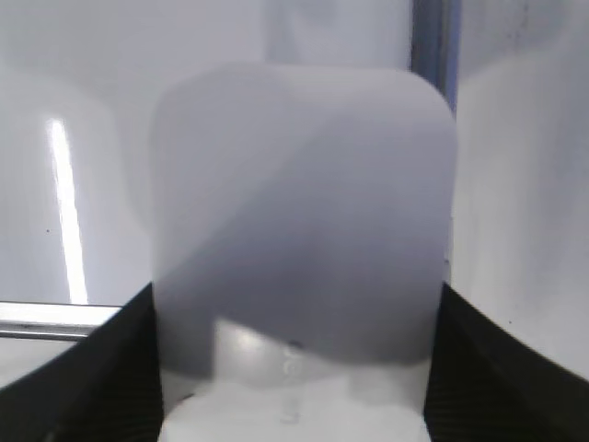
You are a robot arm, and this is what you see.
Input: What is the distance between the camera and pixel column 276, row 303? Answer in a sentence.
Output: Seen from the camera, pixel column 276, row 303 lies at a depth of 3.7 inches.
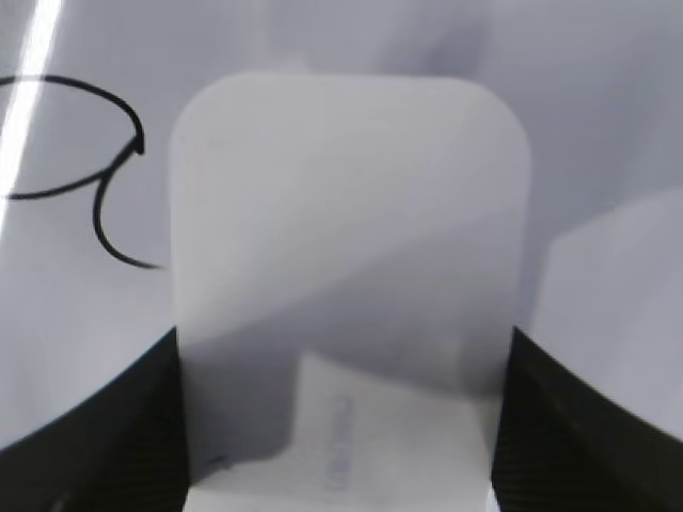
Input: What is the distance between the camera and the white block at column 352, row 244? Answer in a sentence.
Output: Seen from the camera, the white block at column 352, row 244 lies at a depth of 3.6 inches.
